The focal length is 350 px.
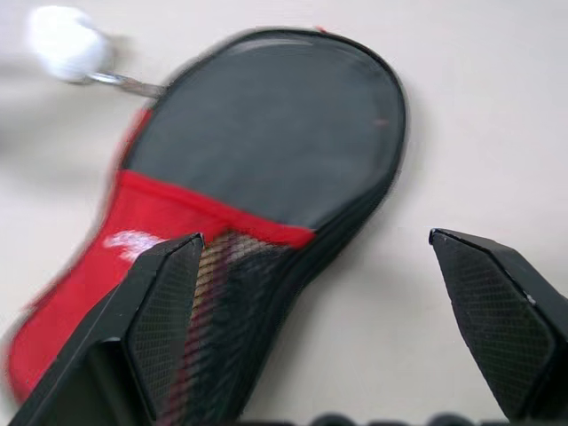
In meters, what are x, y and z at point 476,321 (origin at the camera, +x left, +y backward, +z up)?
(-0.046, -0.080, -0.026)

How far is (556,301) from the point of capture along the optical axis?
6.4 centimetres

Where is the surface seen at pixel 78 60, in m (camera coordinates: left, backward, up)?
(0.175, -0.297, 0.132)

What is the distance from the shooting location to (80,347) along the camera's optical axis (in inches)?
2.22

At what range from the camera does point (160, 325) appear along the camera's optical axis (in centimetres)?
7.0

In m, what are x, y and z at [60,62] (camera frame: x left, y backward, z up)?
(0.189, -0.294, 0.129)

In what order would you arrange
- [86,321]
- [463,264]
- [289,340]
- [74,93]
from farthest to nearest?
[74,93], [289,340], [463,264], [86,321]

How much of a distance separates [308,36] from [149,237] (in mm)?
202

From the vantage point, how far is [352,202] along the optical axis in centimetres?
20.0

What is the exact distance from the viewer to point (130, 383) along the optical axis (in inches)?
2.40

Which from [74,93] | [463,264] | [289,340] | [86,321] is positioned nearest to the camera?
[86,321]

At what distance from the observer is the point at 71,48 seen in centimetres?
29.1

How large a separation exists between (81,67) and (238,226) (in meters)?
0.229

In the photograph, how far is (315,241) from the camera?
18.8cm

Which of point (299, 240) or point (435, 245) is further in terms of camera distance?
point (299, 240)

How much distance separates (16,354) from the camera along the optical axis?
17.6cm

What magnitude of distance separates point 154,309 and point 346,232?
0.139 m

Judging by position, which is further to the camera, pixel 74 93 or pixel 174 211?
pixel 74 93

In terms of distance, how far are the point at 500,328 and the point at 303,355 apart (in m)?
0.118

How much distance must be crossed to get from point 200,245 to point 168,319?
3.3cm

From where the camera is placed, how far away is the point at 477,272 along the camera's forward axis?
3.16 inches

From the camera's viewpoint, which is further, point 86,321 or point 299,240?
point 299,240
